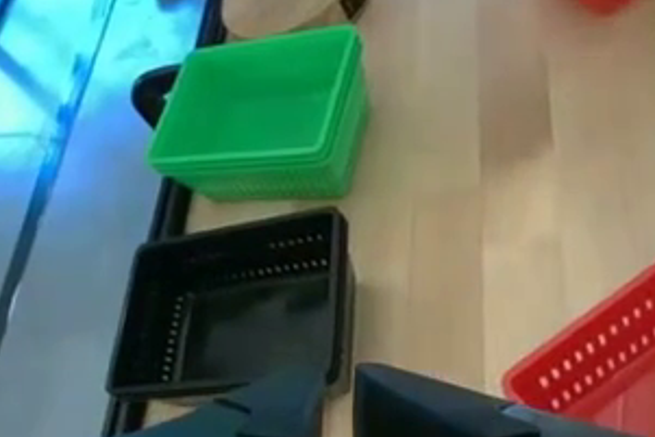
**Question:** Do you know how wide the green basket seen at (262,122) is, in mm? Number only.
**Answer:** 161

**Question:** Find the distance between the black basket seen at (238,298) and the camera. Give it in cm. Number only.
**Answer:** 51.2

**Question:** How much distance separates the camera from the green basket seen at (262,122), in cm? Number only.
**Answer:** 58.0

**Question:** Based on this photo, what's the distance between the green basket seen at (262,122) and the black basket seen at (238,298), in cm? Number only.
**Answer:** 15.9

